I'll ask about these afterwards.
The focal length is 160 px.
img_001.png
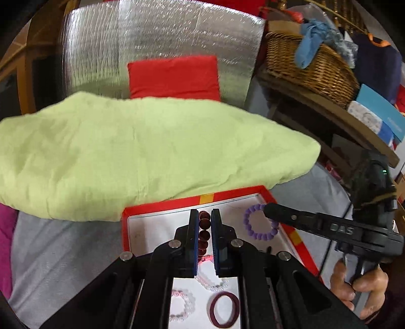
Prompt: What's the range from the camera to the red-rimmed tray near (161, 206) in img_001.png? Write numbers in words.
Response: nine inches

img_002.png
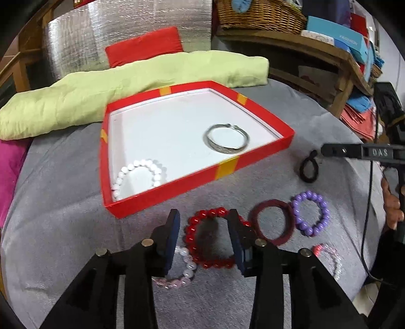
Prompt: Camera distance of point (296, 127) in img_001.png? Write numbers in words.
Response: thirty inches

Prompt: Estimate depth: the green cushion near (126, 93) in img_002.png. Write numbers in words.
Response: eleven inches

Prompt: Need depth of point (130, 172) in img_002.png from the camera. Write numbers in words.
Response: seven inches

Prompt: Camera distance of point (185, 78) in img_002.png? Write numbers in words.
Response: fourteen inches

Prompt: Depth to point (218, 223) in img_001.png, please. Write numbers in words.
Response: four inches

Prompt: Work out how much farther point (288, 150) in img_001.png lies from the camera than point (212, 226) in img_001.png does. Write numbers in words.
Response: nine inches

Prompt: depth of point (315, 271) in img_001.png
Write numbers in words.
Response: seven inches

